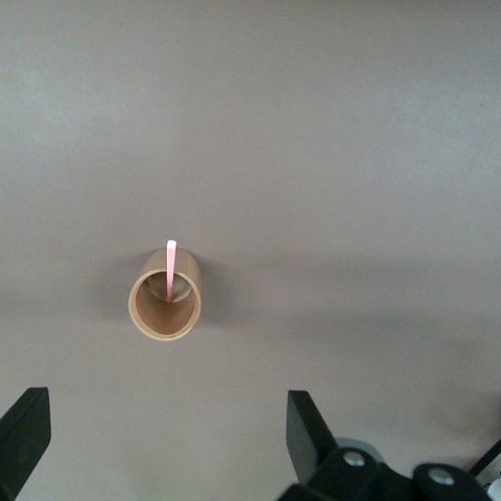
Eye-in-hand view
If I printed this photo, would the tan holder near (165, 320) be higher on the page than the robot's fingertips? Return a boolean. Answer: True
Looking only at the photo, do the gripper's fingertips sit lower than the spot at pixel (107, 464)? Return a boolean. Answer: False
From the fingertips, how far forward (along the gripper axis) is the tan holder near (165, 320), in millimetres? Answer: 321 mm
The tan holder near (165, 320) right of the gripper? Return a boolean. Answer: False
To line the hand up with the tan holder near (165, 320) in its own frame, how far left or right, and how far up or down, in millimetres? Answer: 27 mm to the left; 61 mm down
